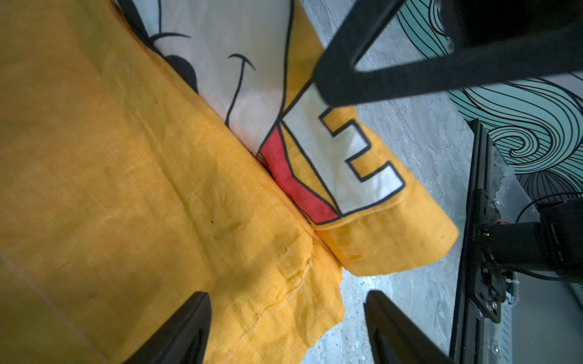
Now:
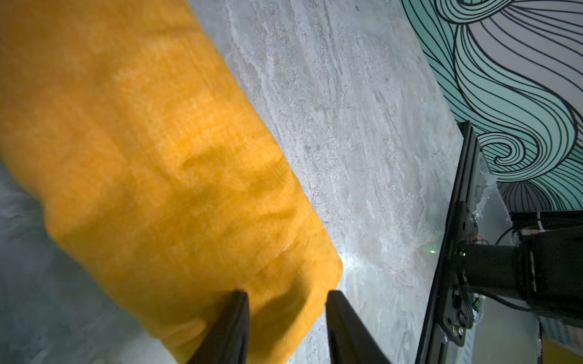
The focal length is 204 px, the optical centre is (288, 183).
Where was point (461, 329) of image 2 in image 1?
[495, 304]
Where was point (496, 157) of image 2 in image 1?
[511, 150]
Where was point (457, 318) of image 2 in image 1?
[490, 295]
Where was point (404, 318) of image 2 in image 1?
[436, 288]
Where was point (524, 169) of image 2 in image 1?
[541, 158]
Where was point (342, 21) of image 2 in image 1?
hidden
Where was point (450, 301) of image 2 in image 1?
[480, 277]
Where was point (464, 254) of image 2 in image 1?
[487, 234]
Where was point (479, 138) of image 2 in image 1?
[490, 134]
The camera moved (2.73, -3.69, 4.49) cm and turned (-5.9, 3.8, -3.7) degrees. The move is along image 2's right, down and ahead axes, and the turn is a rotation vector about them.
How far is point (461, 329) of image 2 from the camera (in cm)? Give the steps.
Same point in image 1: (495, 304)
Lens distortion: small, but non-square pixels can throw off triangulation
Depth by eye ≈ 26.7 cm
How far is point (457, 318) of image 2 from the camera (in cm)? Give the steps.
Same point in image 1: (490, 295)
Lens distortion: small, but non-square pixels can throw off triangulation
Depth by eye ≈ 27.0 cm
